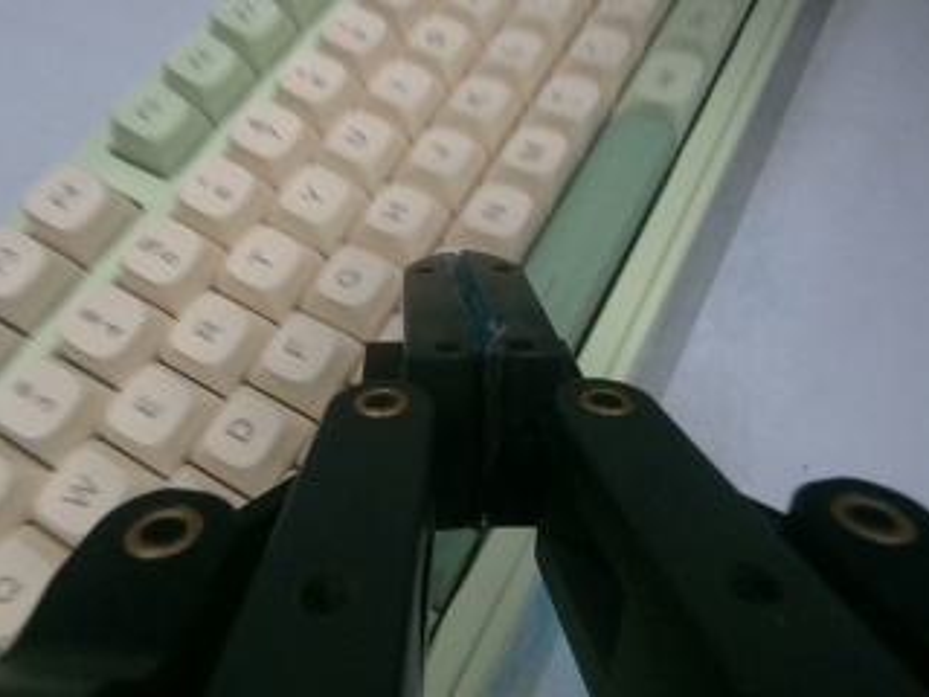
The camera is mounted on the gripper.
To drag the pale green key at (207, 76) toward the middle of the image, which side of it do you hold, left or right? right
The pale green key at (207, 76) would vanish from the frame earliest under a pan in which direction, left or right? right
